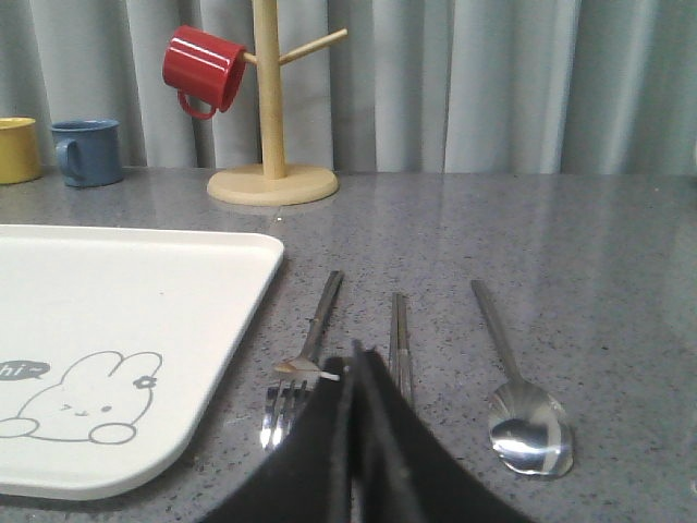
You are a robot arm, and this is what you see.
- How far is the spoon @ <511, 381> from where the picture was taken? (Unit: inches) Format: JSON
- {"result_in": 10.3}
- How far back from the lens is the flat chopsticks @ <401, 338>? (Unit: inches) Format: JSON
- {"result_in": 12.3}
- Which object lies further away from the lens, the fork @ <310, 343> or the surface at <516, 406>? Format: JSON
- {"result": "fork @ <310, 343>"}
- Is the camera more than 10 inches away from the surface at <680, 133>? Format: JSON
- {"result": true}
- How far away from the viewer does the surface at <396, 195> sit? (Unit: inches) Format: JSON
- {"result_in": 23.2}
